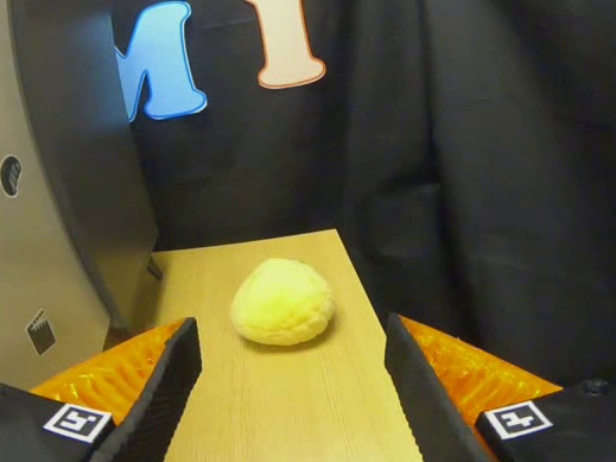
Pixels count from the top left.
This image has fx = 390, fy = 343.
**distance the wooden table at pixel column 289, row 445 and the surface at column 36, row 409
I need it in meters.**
0.417 m

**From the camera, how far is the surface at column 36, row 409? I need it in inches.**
2.7 in

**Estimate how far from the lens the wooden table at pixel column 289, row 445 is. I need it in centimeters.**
39.9 cm

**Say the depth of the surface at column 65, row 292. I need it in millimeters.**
376 mm

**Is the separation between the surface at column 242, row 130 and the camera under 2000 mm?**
Yes

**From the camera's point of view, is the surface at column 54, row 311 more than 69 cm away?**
No

